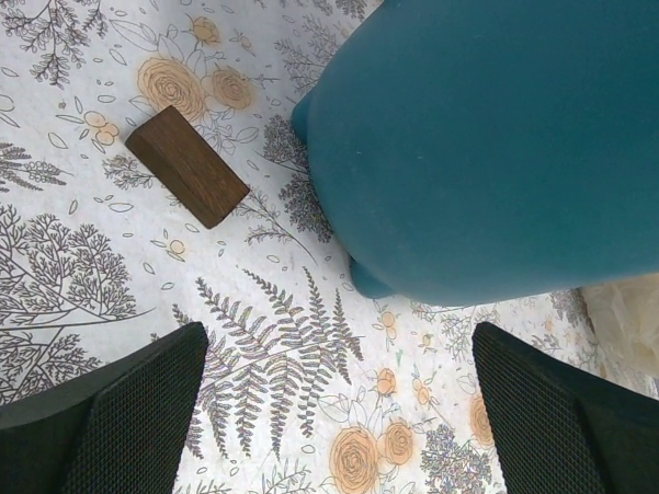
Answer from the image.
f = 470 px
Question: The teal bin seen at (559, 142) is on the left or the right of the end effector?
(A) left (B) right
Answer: B

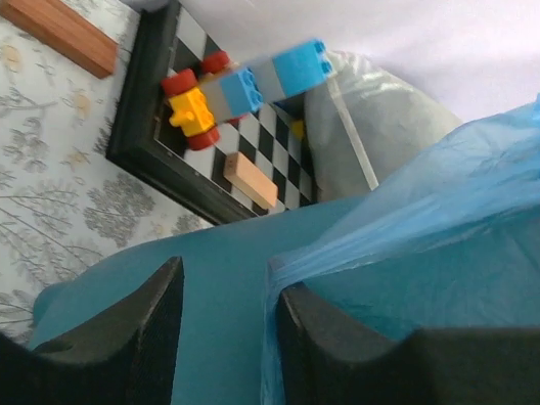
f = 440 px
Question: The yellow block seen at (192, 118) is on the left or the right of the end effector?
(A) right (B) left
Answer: B

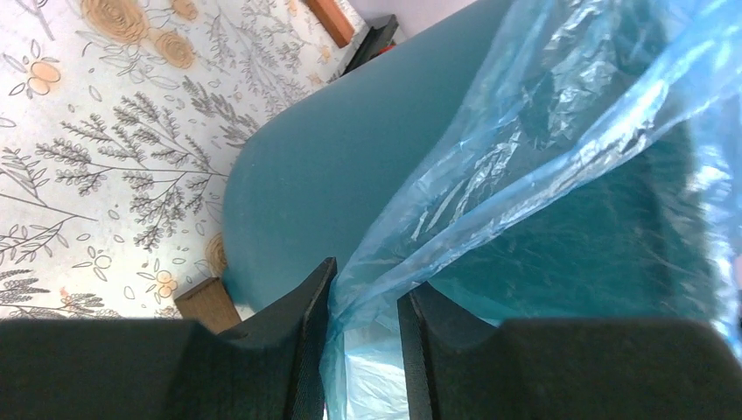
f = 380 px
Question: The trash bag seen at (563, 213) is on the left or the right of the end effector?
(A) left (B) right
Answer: B

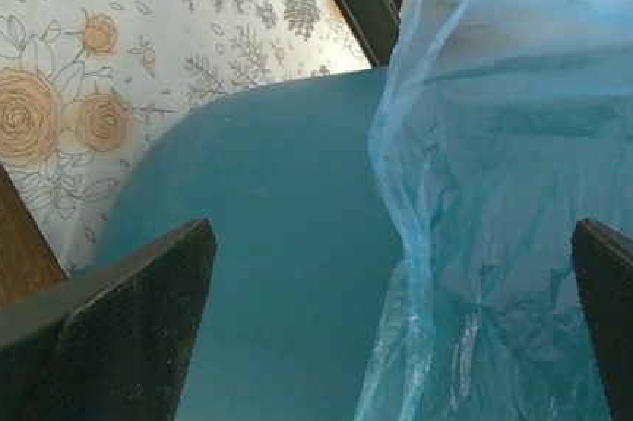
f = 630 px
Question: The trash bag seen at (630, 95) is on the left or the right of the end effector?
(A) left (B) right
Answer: B

